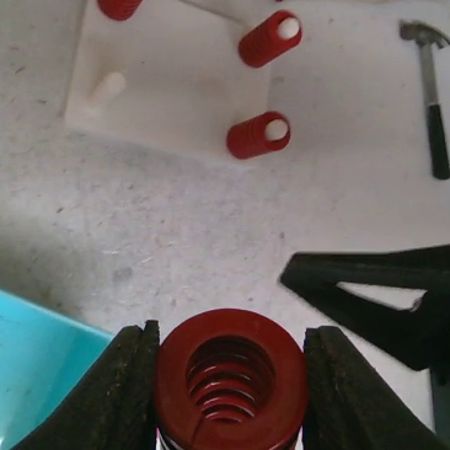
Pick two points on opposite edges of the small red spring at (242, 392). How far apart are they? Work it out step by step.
Physical size: about 2.7 cm
Opposite edges: (155, 392), (306, 392)
Apparent size = 306 - 155 = 151 px
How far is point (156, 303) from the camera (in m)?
0.37
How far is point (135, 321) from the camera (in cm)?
35.8
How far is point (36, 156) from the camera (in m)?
0.34
